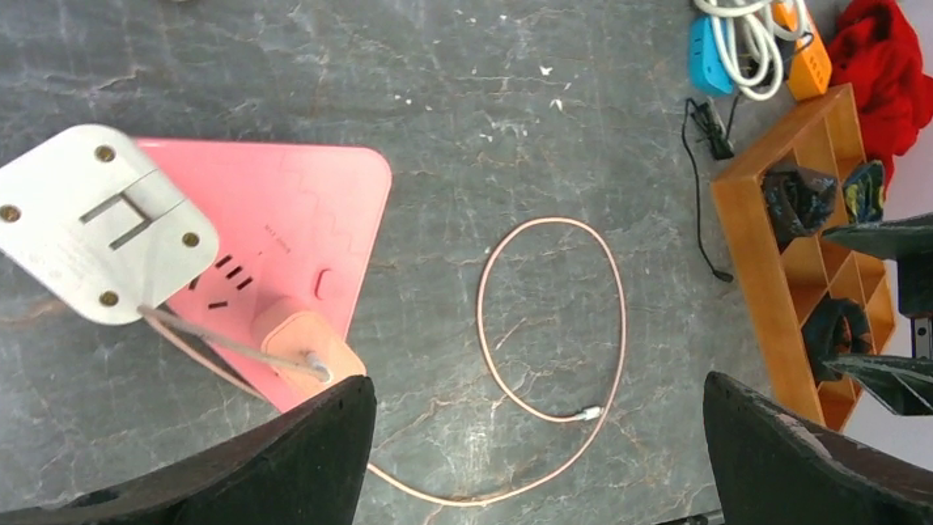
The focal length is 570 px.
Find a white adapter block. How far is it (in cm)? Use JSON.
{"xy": [89, 216], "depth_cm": 20.5}
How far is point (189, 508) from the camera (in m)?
0.071
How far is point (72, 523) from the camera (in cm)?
5.8
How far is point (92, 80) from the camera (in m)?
0.240
